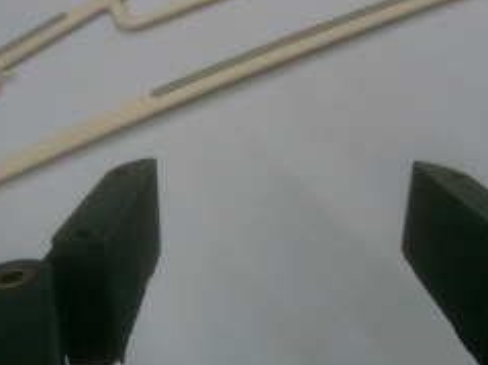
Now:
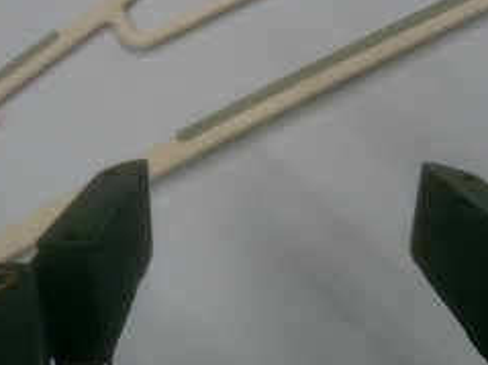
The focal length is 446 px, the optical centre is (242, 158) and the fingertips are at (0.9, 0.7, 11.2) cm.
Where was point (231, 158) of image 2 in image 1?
[193, 111]
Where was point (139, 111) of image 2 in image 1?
[125, 74]
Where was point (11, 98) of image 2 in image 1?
[25, 60]
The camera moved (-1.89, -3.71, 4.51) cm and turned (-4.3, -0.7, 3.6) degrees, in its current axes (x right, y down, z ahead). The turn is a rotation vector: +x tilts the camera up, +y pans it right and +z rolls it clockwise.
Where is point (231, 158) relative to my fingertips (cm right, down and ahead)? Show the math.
Match in image 1: (193, 111)
Lens distortion: small
With the camera's turn undone = (193, 111) rotated by (4.3, 0.7, -3.6) degrees = (194, 80)
Shift in y = 80 - 158 = -78 px
Pixels from centre = 80 - 158 = -78 px
Depth = (focal length · move down - pixels from centre · move ahead) / shift = (446 · (-3.71) - (-78) · 4.51) / (-78) = (-1654.66 - (-351.78)) / (-78) = -1302.88 / (-78) = 16.7 cm
Right of the camera = (x - centre x) · depth / focal length = (231 - 242) · 16.7 / 446 = -0.4 cm
Down from the camera = (y - centre y) · depth / focal length = (158 - 158) · 16.7 / 446 = 0.0 cm
From the fingertips = (right, down, depth) - fingertips = (-0.4, 0.0, 16.7) - (0.9, 0.7, 11.2) = (-1.3, -0.7, 5.5) cm
If I closed now, would that point be between the fingertips? no
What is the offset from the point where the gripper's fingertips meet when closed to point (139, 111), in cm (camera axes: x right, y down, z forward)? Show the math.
Match in image 1: (125, 74)
Lens distortion: small
With the camera's turn undone = (125, 74) rotated by (4.3, 0.7, -3.6) degrees = (123, 47)
Shift in y = 47 - 111 = -64 px
Pixels from centre = 47 - 158 = -111 px
Depth = (focal length · move down - pixels from centre · move ahead) / shift = (446 · (-3.71) - (-111) · 4.51) / (-64) = (-1654.66 - (-500.61)) / (-64) = -1154.05 / (-64) = 18.0 cm
Right of the camera = (x - centre x) · depth / focal length = (139 - 242) · 18.0 / 446 = -4.2 cm
Down from the camera = (y - centre y) · depth / focal length = (111 - 158) · 18.0 / 446 = -1.9 cm
From the fingertips = (right, down, depth) - fingertips = (-4.2, -1.9, 18.0) - (0.9, 0.7, 11.2) = (-5.1, -2.6, 6.8) cm
If I closed now, would that point be between the fingertips? no
